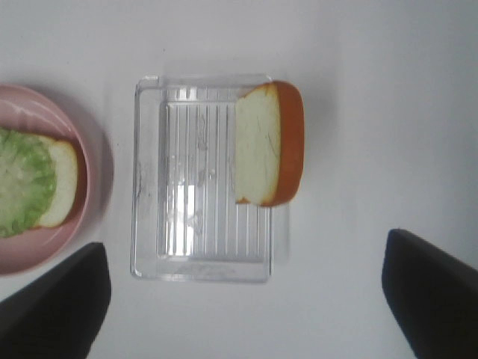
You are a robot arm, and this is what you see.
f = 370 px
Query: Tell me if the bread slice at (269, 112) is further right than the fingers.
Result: Yep
